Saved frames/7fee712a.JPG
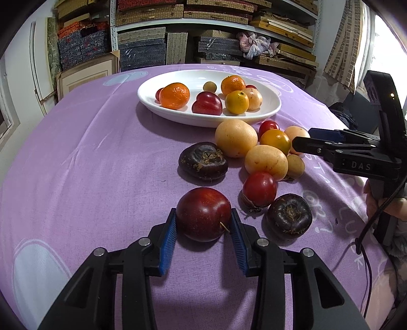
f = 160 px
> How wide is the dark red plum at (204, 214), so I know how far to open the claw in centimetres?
3.8 cm
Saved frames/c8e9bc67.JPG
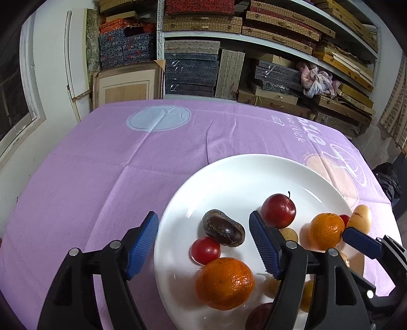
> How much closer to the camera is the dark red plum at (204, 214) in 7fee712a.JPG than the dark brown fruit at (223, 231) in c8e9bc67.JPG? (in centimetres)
2.6 cm
